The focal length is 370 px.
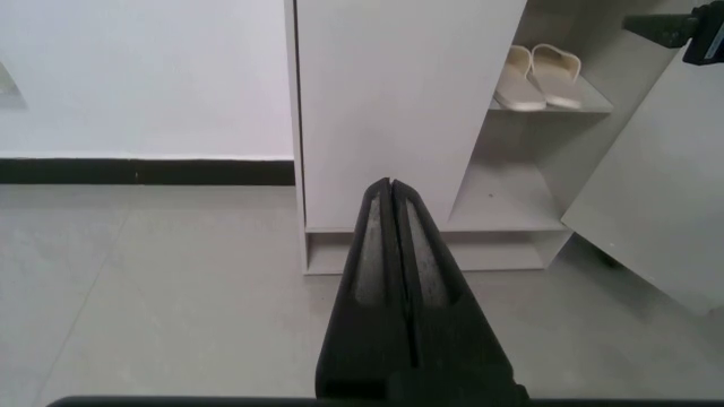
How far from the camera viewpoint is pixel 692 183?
402 mm

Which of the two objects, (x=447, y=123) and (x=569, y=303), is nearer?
(x=447, y=123)

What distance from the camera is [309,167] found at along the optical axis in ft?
1.433

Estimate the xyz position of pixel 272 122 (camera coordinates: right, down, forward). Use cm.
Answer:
(-15.0, -14.6, 64.2)

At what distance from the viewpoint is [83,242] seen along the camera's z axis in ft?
2.003

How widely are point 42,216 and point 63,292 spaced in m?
0.176

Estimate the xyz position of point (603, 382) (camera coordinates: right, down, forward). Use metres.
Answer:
(0.350, 0.252, 0.521)

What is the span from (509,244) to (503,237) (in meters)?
0.015

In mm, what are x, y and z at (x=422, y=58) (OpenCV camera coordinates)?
(61, -143, 356)

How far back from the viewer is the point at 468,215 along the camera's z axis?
0.552m

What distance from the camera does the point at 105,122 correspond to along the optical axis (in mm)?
617

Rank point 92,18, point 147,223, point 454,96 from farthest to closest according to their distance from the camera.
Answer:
point 147,223
point 92,18
point 454,96

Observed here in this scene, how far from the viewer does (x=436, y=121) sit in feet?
1.336

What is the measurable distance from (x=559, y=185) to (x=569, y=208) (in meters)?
0.056

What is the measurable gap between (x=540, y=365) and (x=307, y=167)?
438mm

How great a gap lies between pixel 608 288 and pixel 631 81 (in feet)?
1.210

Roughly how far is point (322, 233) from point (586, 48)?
1.579 feet

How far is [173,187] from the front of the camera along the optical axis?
707 mm

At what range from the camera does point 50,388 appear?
0.464 meters

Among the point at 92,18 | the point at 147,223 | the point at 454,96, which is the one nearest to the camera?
the point at 454,96

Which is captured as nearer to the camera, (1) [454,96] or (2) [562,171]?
(1) [454,96]

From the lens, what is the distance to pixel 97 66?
21.81 inches
